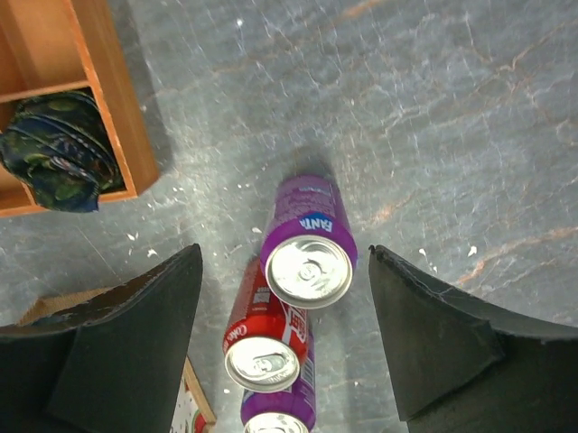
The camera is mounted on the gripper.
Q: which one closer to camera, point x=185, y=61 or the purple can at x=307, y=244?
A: the purple can at x=307, y=244
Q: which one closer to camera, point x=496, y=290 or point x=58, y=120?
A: point x=58, y=120
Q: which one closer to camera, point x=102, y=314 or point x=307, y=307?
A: point x=102, y=314
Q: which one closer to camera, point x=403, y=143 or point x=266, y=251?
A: point x=266, y=251
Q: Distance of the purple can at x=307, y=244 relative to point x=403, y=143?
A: Around 14.4 centimetres.
